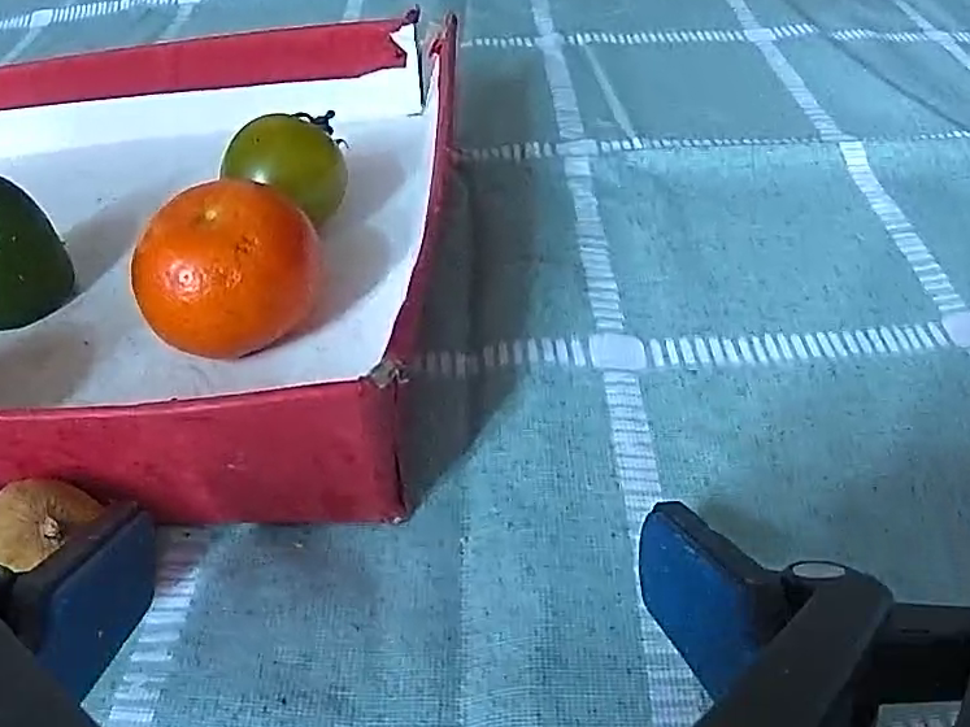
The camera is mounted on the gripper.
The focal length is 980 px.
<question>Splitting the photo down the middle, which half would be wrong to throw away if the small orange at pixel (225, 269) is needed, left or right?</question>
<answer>Left</answer>
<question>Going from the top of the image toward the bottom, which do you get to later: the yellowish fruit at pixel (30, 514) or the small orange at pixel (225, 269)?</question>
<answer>The yellowish fruit</answer>
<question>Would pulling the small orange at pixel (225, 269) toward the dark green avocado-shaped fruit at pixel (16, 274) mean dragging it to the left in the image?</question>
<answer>Yes</answer>
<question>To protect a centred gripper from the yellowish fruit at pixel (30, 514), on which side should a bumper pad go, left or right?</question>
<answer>Left</answer>
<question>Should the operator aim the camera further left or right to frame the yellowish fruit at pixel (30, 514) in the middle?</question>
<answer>Left</answer>
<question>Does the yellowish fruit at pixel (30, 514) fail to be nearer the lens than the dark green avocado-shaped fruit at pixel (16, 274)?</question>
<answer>No</answer>
